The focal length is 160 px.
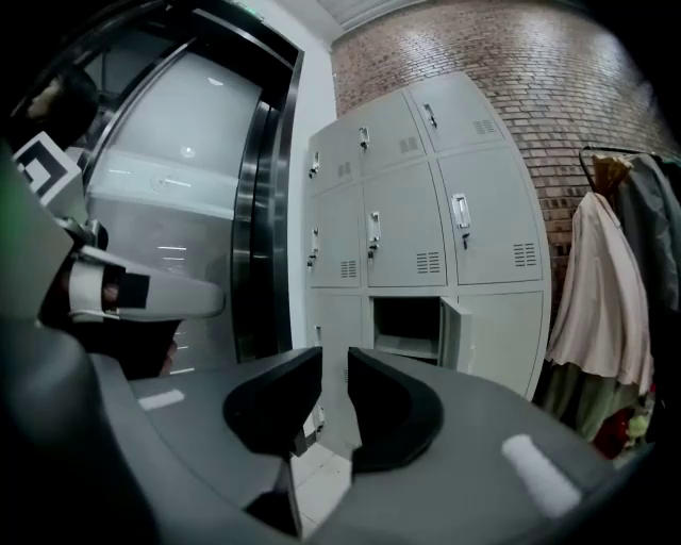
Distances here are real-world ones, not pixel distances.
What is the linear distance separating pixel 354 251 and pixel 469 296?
0.41 meters

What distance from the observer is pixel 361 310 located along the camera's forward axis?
57.9 centimetres

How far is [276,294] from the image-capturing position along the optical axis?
24.23 inches

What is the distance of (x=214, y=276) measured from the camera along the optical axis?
23.53 inches

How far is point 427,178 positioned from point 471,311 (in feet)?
1.42

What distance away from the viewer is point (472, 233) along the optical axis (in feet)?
1.23

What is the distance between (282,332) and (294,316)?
0.09 metres

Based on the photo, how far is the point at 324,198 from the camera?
703mm

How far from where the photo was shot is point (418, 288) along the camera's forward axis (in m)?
0.47

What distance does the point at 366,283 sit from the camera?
0.57m

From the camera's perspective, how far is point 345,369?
1.978 ft

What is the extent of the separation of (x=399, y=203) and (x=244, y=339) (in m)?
0.87

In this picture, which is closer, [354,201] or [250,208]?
[354,201]

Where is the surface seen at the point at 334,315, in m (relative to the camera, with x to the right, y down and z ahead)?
(-0.022, 0.190, 0.646)

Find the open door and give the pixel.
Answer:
(449,331)

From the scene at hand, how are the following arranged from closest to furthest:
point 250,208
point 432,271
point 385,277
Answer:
point 432,271, point 385,277, point 250,208

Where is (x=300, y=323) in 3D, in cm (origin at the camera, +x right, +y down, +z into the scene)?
(-18.3, 24.9, 71.4)

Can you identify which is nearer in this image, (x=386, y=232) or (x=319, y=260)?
(x=386, y=232)

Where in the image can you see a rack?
(628, 150)
